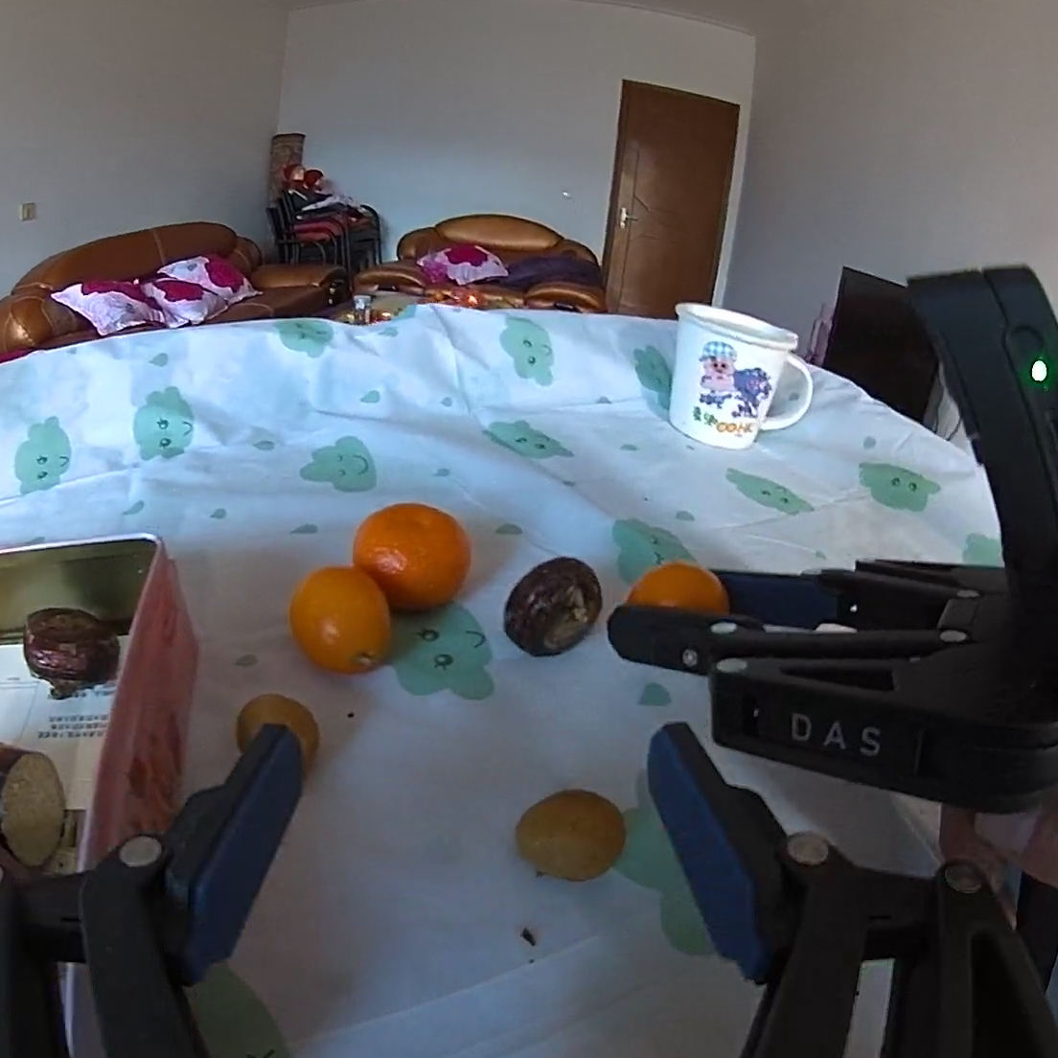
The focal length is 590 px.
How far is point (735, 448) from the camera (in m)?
0.42
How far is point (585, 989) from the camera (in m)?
0.12
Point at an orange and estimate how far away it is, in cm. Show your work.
Pixel: (413, 550)
Endpoints: (378, 511), (453, 598)
Apparent size = √((453 − 378)² + (598 − 511)²) = 115 px
Real size ≈ 4.6 cm
Distance from the camera = focal length × real size ÷ apparent size = 590 × 4.6 ÷ 115 = 23.6 cm
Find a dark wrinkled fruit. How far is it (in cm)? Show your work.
Pixel: (557, 602)
Endpoints: (516, 644), (591, 569)
Apparent size = √((591 − 516)² + (644 − 569)²) = 106 px
Real size ≈ 3.9 cm
Distance from the camera = focal length × real size ÷ apparent size = 590 × 3.9 ÷ 106 = 21.7 cm
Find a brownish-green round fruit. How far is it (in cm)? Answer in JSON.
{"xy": [573, 831], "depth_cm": 14.1}
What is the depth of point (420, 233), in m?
3.56
